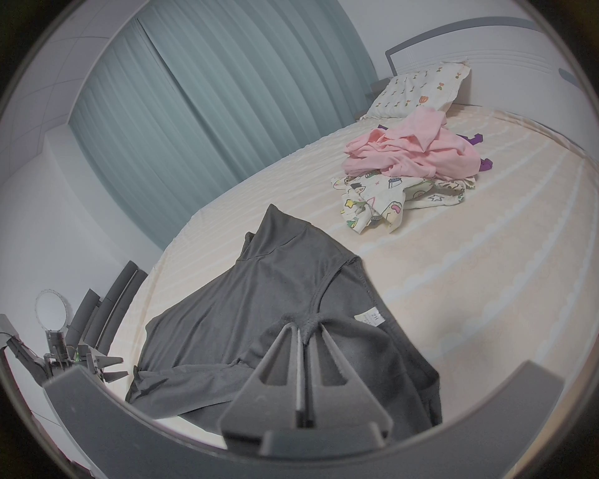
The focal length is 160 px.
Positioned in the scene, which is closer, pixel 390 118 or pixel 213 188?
pixel 390 118

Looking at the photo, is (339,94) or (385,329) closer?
(385,329)

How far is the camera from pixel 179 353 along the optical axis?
0.225 m

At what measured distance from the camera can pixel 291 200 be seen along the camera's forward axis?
1.523 ft

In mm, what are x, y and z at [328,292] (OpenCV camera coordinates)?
(39, 68, 203)

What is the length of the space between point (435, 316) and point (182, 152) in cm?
196.1

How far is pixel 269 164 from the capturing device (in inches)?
56.93

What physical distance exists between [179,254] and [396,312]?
2.873ft

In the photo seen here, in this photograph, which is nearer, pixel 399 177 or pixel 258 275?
pixel 399 177

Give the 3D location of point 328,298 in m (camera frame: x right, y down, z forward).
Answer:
(0.037, 0.075, 0.198)

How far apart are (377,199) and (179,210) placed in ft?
7.009

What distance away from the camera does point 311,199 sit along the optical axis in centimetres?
41.2

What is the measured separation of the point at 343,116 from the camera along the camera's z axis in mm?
1235

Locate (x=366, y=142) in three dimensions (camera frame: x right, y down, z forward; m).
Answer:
(0.134, -0.194, 0.277)

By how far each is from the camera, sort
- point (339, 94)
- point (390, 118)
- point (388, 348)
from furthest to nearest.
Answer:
point (339, 94), point (390, 118), point (388, 348)

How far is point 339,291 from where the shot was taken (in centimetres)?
19.8

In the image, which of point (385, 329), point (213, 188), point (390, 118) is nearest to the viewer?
point (385, 329)

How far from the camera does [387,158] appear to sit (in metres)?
0.227

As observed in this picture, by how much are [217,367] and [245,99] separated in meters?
1.659

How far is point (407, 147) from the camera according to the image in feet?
0.685

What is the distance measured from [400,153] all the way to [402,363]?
0.936 feet

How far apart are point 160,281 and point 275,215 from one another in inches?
25.65

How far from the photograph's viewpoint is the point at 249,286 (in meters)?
0.278
